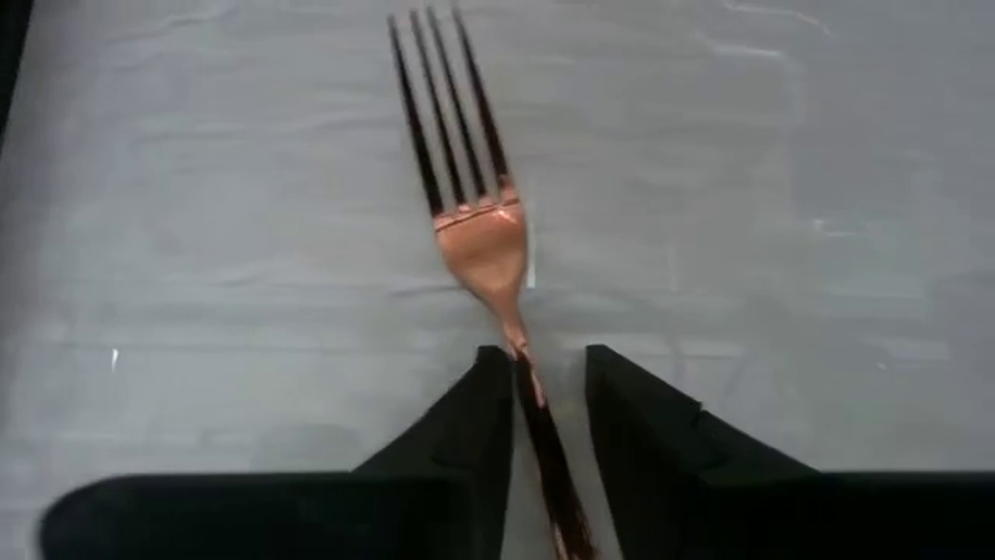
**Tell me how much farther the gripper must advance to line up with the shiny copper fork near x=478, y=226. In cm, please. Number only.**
1.3

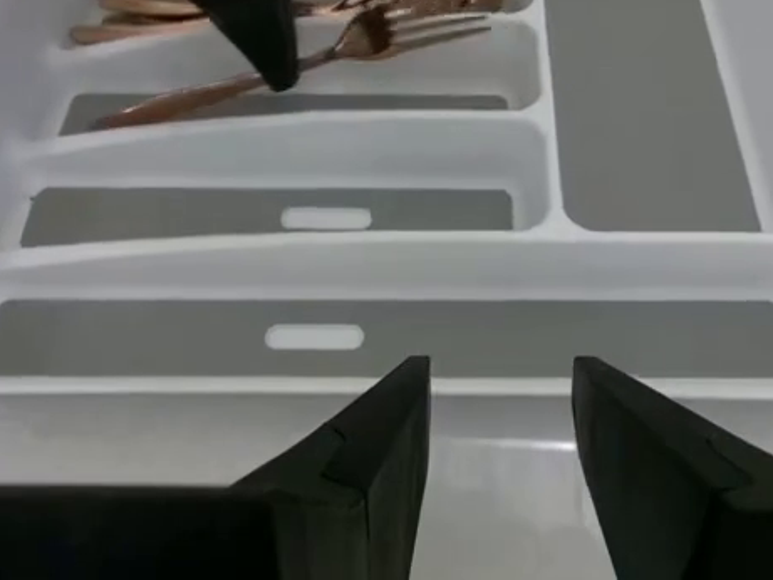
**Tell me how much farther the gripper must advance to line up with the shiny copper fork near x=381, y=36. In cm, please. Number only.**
19.5

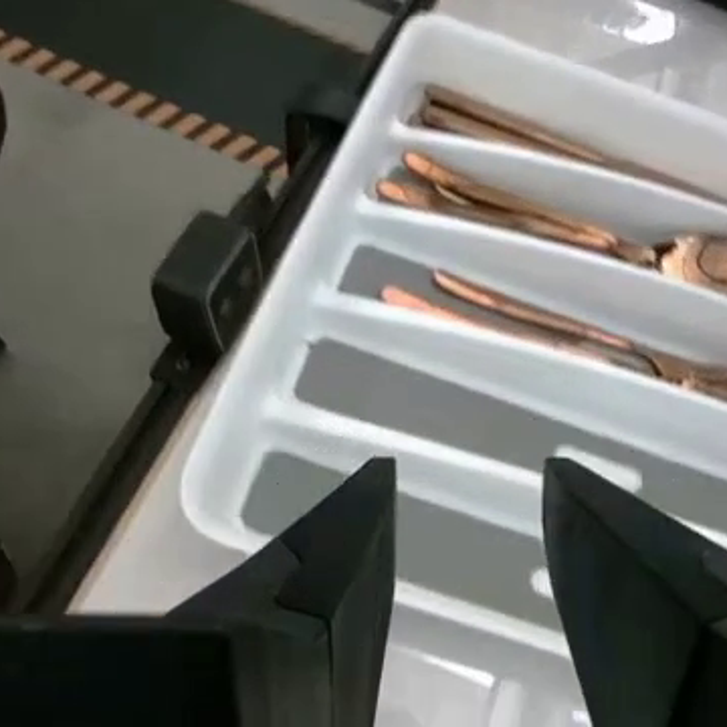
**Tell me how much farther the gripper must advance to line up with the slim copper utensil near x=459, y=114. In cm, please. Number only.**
30.7

